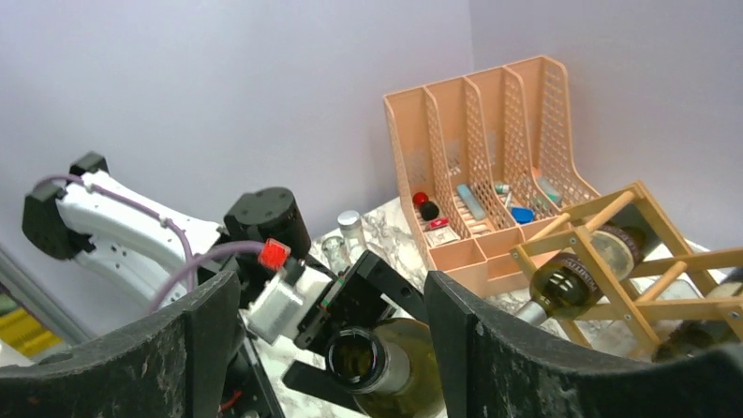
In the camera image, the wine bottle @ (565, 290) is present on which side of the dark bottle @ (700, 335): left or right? left
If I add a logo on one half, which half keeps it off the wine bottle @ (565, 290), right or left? left
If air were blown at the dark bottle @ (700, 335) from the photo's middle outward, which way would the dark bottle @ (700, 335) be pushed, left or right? right
